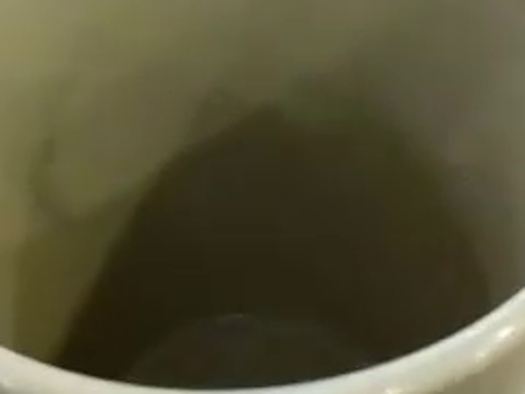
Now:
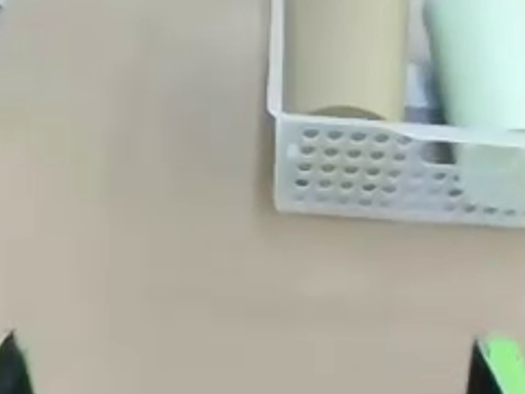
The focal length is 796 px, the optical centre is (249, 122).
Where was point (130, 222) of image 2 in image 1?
hidden
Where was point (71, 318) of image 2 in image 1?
out of view
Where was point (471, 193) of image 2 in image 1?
hidden
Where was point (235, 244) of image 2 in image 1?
hidden
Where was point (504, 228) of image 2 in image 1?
hidden
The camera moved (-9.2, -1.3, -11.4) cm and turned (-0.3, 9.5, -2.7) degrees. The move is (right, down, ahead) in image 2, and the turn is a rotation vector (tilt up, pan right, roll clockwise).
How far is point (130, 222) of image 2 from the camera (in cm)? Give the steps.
In image 1: hidden, so can't triangulate
Estimated depth: about 41.5 cm
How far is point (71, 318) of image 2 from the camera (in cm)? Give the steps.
In image 1: out of view, so can't triangulate
Estimated depth: about 36.2 cm
